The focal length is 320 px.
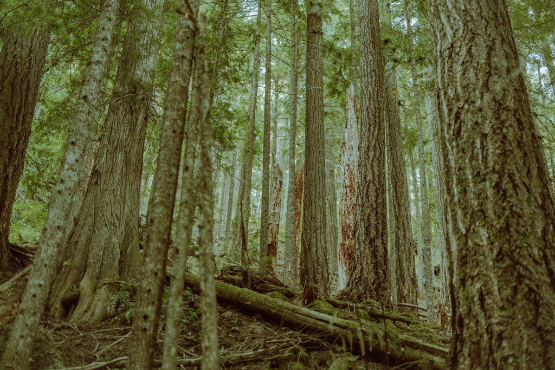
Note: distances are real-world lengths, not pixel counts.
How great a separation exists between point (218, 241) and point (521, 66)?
16.9 metres

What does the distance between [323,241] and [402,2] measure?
8.21 meters

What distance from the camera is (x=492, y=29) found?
2812mm

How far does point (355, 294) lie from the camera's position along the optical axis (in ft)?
18.0

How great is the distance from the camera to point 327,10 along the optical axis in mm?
9234

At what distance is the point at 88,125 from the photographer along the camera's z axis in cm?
319

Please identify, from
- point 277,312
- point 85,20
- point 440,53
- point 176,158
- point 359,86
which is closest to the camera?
point 176,158

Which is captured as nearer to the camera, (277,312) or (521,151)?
(521,151)

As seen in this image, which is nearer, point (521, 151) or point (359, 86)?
point (521, 151)

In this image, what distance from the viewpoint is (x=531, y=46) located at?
8.59 m

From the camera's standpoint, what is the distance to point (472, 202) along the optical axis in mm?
2520

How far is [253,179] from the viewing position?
25.1 metres

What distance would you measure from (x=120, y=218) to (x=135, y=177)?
67 cm

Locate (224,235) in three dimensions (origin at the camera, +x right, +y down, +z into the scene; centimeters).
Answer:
(-341, 322, 2028)

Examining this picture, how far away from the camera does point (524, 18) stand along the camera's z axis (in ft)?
25.5

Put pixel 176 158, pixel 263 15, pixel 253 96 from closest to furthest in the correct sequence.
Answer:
1. pixel 176 158
2. pixel 253 96
3. pixel 263 15

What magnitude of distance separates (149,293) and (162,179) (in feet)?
2.48

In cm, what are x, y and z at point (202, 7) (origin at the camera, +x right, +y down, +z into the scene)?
(-227, -542, 967)

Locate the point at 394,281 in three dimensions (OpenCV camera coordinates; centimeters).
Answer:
(209, 172, 565)

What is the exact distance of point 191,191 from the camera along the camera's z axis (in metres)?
2.12

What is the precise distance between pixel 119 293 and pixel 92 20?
4557mm

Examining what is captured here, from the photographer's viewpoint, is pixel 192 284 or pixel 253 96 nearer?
pixel 192 284

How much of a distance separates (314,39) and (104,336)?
7.99 m
